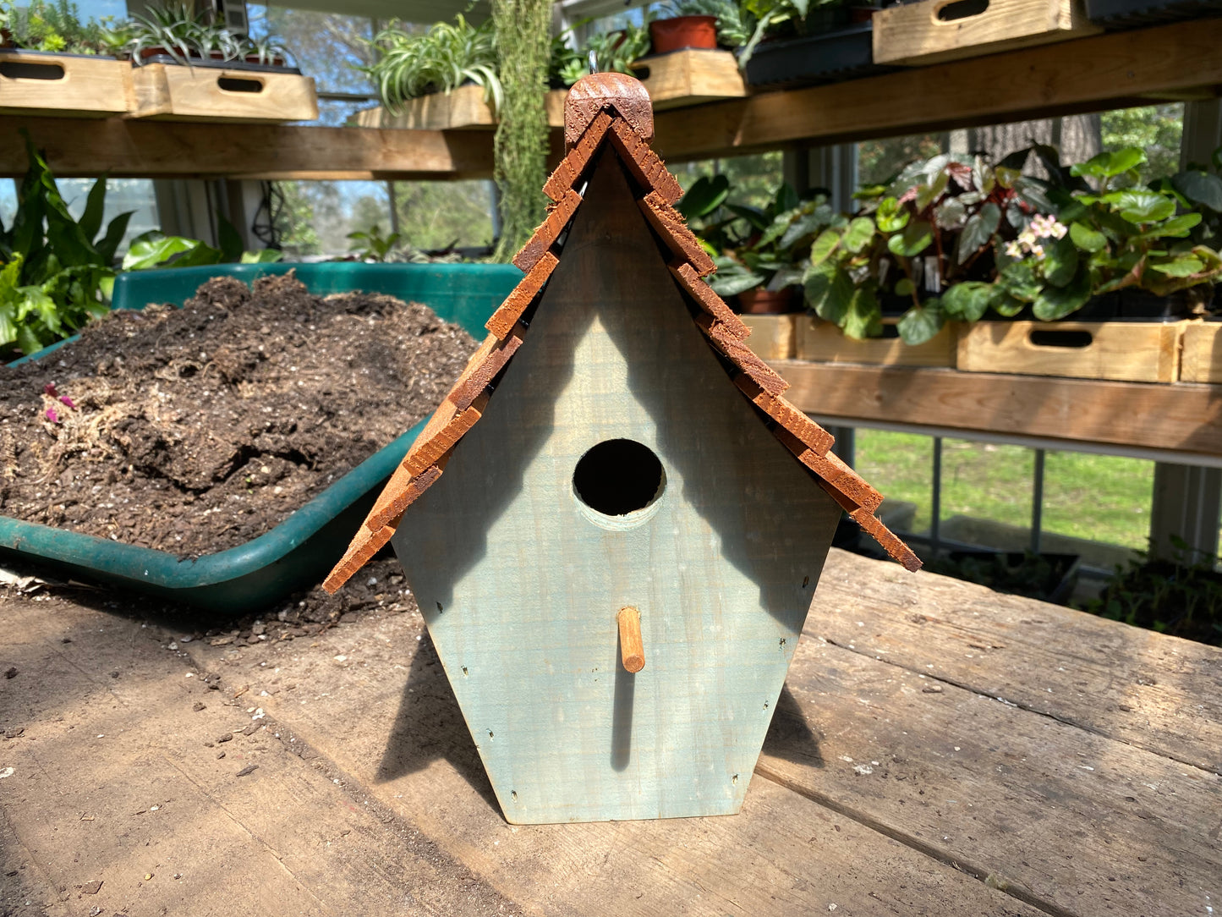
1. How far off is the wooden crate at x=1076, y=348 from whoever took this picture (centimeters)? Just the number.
174.3
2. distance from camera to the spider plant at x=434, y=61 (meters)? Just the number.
2.474
